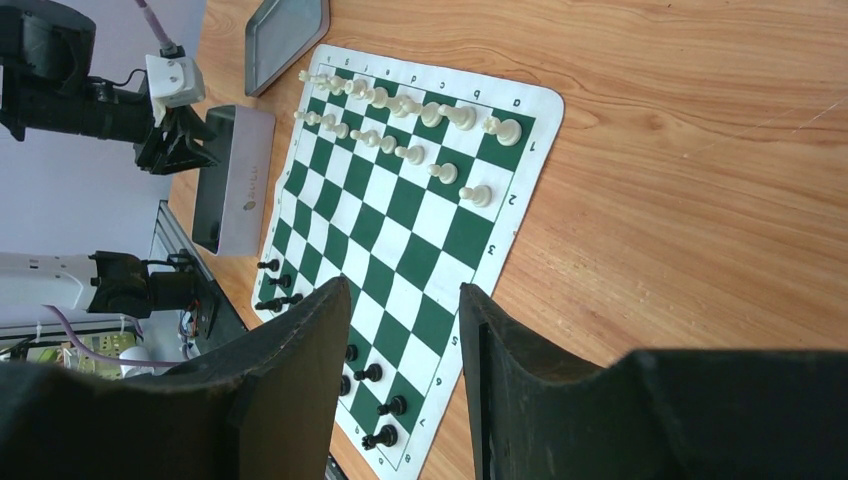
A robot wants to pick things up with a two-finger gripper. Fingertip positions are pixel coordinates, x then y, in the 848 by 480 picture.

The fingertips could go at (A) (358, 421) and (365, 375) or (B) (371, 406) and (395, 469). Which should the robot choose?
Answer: B

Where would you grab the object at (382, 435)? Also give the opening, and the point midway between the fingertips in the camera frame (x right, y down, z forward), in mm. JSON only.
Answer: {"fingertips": [[373, 426], [398, 447]], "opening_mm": 32, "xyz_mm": [-28, 165, 354]}

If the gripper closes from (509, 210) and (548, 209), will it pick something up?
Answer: No

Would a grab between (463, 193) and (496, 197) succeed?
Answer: Yes

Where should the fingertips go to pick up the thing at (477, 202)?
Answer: [[451, 193], [510, 198]]

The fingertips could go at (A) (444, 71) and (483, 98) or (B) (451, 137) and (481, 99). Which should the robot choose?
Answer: B

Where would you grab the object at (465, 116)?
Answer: [[455, 99], [471, 139]]

